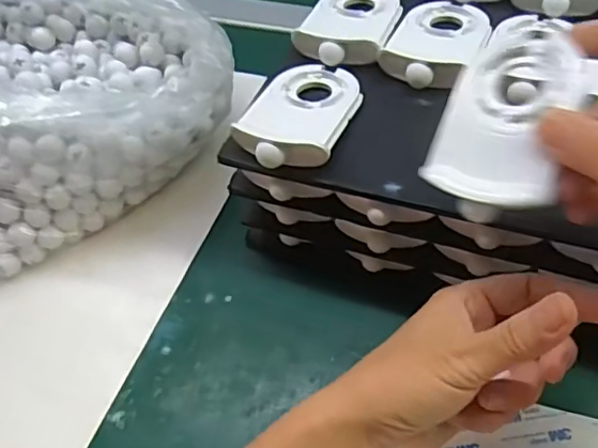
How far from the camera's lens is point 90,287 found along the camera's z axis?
0.418 meters

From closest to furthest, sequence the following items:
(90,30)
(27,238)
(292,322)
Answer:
(292,322) → (27,238) → (90,30)

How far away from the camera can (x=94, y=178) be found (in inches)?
16.30

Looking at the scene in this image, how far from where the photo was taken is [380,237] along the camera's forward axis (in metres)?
0.356

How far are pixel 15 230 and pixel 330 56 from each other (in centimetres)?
23.4

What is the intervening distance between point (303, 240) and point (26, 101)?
0.617ft

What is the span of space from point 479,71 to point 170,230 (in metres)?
0.248

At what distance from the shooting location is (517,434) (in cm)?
30.8

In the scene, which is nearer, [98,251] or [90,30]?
[98,251]

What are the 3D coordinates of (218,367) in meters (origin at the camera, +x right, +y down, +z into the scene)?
(-0.048, 0.088, 0.364)

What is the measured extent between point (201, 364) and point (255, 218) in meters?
0.102

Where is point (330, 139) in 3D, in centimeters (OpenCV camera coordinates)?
(1.8, -4.6, 33.8)

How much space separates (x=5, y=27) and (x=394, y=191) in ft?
1.199

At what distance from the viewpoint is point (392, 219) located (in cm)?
33.3

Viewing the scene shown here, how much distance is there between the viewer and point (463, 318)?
27.3 centimetres

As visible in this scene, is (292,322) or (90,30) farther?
(90,30)

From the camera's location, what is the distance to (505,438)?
0.308 meters

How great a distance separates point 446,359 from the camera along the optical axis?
24.5cm

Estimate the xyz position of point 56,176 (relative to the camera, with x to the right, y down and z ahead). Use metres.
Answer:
(-0.153, -0.028, 0.407)

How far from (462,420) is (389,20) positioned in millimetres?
263

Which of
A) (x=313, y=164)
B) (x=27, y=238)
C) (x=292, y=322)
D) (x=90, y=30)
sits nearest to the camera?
(x=313, y=164)

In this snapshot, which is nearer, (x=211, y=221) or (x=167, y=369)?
(x=167, y=369)

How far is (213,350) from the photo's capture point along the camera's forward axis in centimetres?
37.2
